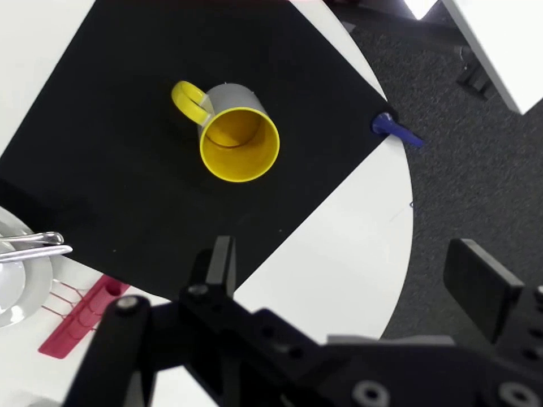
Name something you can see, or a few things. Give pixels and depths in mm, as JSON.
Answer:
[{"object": "mug", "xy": [238, 148], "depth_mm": 485}]

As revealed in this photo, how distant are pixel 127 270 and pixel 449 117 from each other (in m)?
1.26

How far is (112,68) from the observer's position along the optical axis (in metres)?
0.42

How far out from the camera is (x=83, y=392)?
0.248 ft

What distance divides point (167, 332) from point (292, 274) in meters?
0.54

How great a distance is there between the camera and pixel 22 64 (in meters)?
0.40

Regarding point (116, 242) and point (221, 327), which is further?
point (116, 242)

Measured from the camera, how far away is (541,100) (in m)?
1.46

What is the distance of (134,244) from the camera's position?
540 millimetres

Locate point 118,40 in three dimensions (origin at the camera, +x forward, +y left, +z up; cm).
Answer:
(40.9, 16.3, 17.3)

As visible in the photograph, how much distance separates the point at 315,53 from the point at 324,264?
332 mm

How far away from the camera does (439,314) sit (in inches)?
77.74

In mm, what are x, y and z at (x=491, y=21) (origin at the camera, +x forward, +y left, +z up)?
(463, -260, 215)

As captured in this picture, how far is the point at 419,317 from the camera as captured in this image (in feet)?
6.43

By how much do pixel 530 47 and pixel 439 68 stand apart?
0.88 metres

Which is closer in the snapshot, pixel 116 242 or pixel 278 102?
pixel 278 102

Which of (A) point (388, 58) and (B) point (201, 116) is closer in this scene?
(B) point (201, 116)

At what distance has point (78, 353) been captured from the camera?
631 millimetres
